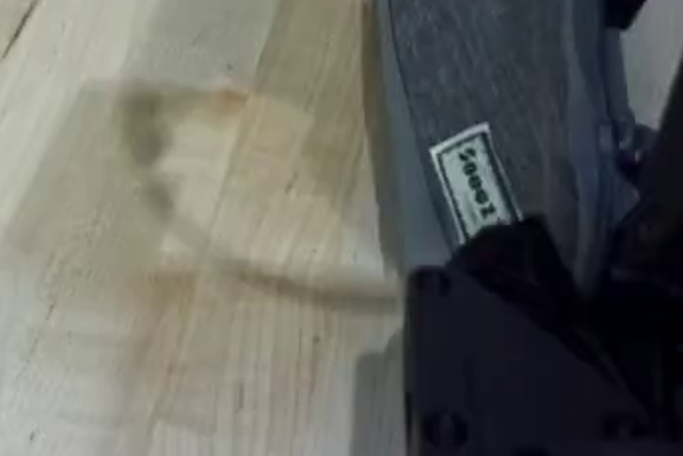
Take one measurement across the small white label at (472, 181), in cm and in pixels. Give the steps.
True size ≈ 1.9 cm
Edge pixels: (442, 192), (502, 171)
Size in pixels = √((502 - 442)² + (192 - 171)²) = 64 px
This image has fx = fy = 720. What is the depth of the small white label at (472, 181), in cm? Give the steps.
Depth = focal length × true size / size in pixels = 720 × 1.9 / 64 = 21.4 cm
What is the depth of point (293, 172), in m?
0.262
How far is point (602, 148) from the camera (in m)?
0.183
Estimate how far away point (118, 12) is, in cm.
28.5
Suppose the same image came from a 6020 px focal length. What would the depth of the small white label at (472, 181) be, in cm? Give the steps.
Depth = focal length × true size / size in pixels = 6020 × 1.9 / 64 = 178.7 cm
